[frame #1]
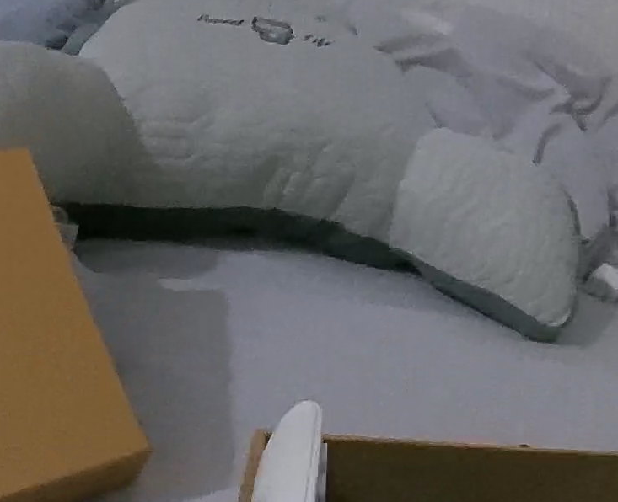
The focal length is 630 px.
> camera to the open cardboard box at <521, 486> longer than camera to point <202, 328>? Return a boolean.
false
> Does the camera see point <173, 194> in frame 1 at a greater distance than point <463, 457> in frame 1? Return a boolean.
true
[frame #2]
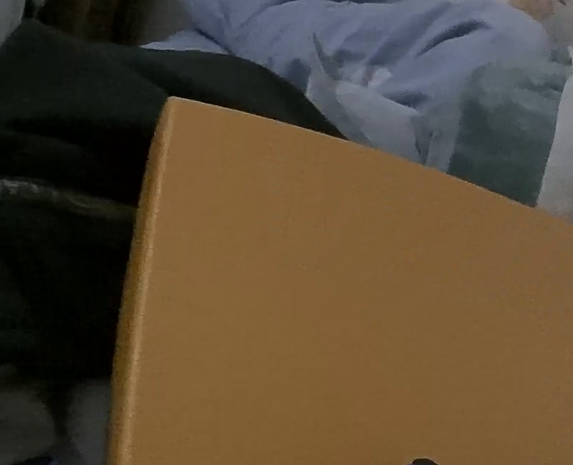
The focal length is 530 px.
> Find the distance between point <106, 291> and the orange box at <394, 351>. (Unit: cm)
approx. 10.1 cm
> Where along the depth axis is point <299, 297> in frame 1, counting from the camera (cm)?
approx. 67.5 cm
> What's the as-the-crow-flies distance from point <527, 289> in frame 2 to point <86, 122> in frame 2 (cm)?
approx. 18.4 cm
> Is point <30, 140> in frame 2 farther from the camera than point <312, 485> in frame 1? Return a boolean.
true
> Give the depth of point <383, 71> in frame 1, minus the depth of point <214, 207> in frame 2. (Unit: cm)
63.2 cm
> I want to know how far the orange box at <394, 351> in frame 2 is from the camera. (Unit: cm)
approx. 16.1 cm
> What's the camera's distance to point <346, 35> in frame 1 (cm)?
approx. 82.1 cm
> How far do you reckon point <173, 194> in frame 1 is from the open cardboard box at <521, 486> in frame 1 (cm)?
approx. 50.6 cm
